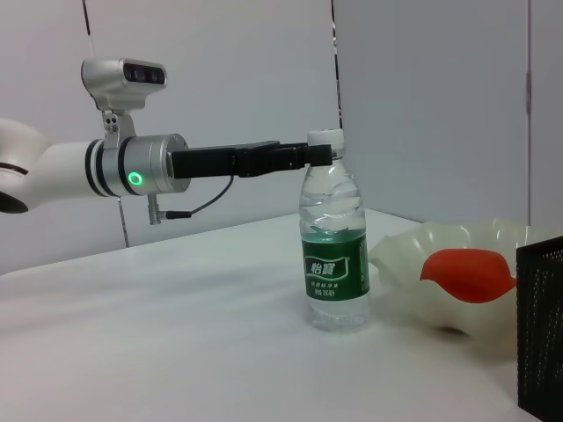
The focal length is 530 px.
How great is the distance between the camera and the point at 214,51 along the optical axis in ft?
2.841

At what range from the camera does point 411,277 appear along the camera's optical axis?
21.14 inches

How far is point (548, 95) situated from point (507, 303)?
299 mm

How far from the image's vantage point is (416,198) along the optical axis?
2.679ft

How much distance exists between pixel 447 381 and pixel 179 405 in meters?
0.196

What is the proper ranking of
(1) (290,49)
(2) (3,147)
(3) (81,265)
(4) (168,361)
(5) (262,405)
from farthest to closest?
(1) (290,49) > (3) (81,265) > (2) (3,147) > (4) (168,361) > (5) (262,405)

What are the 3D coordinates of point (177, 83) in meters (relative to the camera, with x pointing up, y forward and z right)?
(0.206, 0.856, -0.176)

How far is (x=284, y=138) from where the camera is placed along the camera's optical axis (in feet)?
3.072

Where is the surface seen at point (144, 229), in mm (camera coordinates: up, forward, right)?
(-29, 886, -237)

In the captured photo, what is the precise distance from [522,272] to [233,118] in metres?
0.648

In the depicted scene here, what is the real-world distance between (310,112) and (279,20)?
161mm

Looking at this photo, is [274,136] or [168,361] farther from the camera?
[274,136]

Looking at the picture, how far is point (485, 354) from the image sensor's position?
423 mm

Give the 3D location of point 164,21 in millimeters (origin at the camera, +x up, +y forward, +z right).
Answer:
(296, 832, -190)

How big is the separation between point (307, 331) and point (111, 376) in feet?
0.568

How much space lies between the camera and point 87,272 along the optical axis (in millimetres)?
739

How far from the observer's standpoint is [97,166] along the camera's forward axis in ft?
1.670

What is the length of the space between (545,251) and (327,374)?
183 mm

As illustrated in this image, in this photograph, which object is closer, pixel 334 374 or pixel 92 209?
pixel 334 374

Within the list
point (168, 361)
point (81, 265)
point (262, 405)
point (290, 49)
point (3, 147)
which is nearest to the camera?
point (262, 405)

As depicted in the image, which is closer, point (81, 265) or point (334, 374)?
point (334, 374)

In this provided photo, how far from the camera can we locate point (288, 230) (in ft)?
2.789

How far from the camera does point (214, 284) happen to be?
64.0cm
